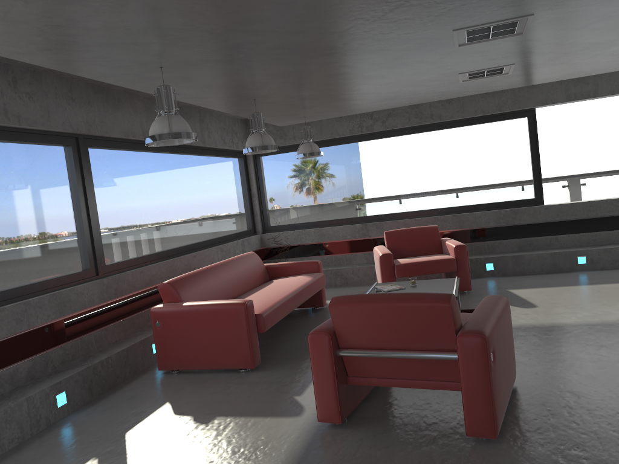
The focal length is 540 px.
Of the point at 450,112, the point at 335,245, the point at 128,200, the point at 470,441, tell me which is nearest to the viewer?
the point at 470,441

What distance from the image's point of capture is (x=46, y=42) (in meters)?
3.15

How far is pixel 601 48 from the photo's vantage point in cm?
526

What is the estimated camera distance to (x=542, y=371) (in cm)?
412

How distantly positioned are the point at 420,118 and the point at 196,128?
3525 millimetres

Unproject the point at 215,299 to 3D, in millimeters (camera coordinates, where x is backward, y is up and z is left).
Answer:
(-5857, -736, 1027)

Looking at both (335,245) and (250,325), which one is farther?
(335,245)

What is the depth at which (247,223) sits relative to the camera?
30.9 feet

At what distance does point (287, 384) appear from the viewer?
4527 mm

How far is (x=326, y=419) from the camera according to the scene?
3.58 metres

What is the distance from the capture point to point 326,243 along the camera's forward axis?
30.3 feet

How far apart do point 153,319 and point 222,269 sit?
4.20 feet

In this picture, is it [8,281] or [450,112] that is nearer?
[8,281]

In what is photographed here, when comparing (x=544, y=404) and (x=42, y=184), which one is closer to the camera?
(x=544, y=404)

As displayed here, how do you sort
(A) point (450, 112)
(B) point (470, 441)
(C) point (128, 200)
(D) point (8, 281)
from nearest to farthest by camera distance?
(B) point (470, 441), (D) point (8, 281), (C) point (128, 200), (A) point (450, 112)

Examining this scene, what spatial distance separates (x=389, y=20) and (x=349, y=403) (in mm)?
2589

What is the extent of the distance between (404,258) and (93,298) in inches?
167

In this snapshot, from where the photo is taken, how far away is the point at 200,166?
7989 mm

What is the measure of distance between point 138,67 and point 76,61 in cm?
45

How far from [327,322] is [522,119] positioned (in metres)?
6.06

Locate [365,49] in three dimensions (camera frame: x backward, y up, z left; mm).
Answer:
(-4190, 1429, -437)

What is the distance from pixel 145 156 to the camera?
6663 mm

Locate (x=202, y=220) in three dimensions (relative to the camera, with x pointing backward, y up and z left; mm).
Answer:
(-7889, 165, 1579)
